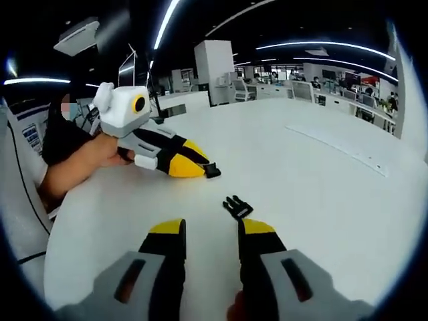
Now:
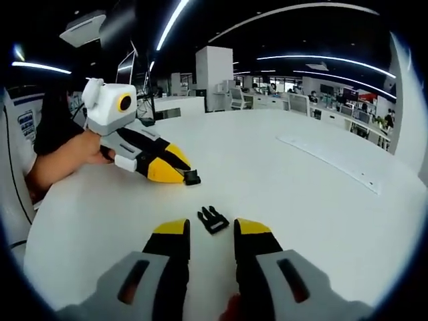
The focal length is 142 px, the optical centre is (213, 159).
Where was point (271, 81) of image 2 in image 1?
[272, 69]
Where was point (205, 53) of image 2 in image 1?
[204, 47]
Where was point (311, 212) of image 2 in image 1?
[325, 195]
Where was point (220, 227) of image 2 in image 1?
[244, 214]
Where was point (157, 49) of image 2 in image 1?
[154, 48]
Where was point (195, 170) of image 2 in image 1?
[214, 163]
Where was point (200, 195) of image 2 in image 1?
[222, 186]
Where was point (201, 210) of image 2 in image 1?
[226, 200]
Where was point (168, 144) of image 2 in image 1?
[185, 140]
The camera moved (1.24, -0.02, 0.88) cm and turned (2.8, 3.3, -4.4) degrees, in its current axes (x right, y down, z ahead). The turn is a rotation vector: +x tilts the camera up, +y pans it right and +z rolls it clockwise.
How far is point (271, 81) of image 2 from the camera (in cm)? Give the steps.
Same point in image 1: (272, 69)
Lens distortion: too large to triangulate
Depth by eye ≈ 479.6 cm
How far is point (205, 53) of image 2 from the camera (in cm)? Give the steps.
Same point in image 1: (204, 47)
Lens distortion: too large to triangulate
Depth by eye ≈ 388.7 cm
